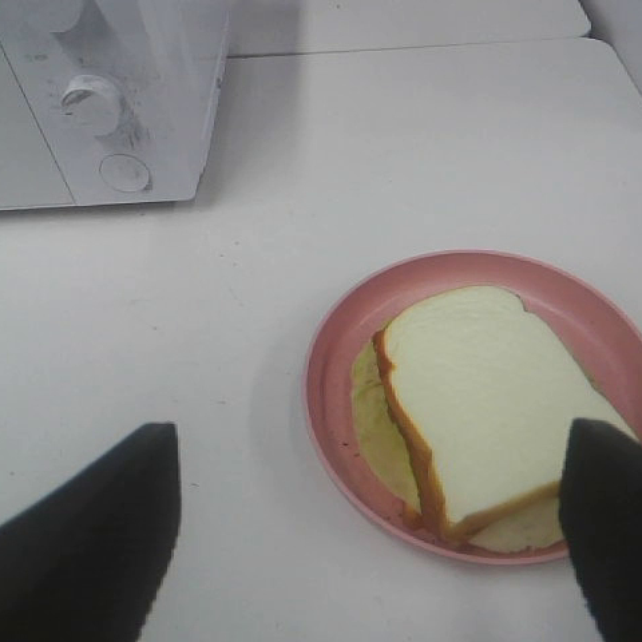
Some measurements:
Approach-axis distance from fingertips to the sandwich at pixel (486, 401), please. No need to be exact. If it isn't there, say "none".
21 cm.
